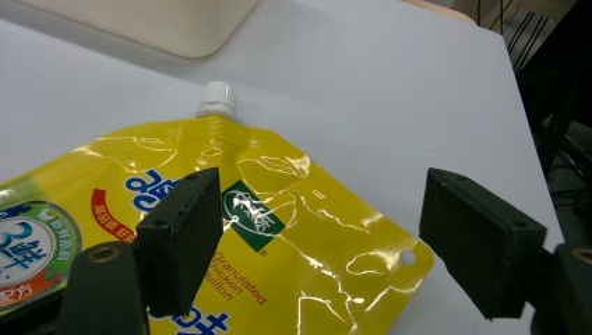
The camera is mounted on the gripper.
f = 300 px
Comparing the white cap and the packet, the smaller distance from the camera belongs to the packet.
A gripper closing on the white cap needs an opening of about 1.8 cm.
